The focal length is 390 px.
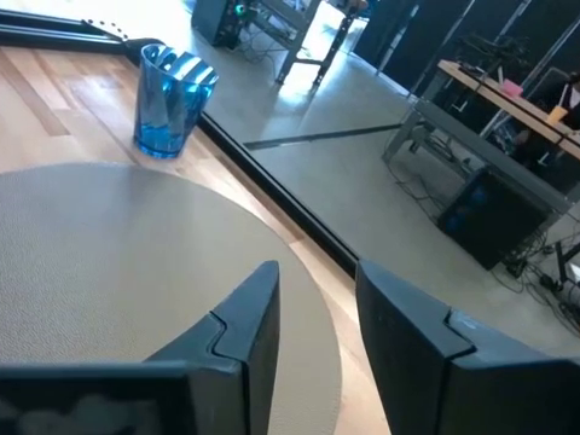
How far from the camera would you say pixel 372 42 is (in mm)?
4929

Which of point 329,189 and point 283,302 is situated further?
point 329,189

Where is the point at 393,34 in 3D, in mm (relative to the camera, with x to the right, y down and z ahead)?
(1263, -2240, 4758)

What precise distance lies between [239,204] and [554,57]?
4.728 meters

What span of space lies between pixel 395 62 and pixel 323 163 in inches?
118.38

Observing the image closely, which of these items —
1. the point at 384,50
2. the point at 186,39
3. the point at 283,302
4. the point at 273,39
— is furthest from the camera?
the point at 384,50

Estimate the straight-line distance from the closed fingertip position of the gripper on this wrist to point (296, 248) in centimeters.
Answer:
36.9

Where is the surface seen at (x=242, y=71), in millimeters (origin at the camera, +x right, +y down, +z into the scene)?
(-398, -1214, 3254)

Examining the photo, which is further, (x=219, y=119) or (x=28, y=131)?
(x=219, y=119)

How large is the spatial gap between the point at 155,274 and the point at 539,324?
254.0 centimetres

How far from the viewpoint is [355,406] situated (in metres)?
0.348

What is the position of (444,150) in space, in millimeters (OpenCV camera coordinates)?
(1188, -519, 3019)

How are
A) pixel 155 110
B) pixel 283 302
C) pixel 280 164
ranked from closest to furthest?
pixel 283 302
pixel 155 110
pixel 280 164

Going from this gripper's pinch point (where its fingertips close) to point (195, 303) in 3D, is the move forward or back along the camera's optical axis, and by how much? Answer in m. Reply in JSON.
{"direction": "forward", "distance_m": 0.245}

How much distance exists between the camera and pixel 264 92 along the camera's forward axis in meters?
3.108

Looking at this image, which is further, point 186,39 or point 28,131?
point 186,39

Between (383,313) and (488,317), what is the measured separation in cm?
232.5

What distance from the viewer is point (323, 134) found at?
9.757ft

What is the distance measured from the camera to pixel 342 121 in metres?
3.376

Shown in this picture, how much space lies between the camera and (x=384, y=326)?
0.084m

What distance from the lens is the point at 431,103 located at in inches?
109.67

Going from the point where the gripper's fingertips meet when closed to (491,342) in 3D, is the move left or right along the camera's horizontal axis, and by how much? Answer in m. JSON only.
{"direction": "right", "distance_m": 0.022}

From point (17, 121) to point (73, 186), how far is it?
11.8 centimetres

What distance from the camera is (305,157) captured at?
2.572 meters

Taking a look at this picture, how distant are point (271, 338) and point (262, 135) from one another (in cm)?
252.1

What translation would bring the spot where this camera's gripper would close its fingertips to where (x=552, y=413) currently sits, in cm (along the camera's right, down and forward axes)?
(1.7, 0.3, -6.9)

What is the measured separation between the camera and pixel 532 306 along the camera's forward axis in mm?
2392
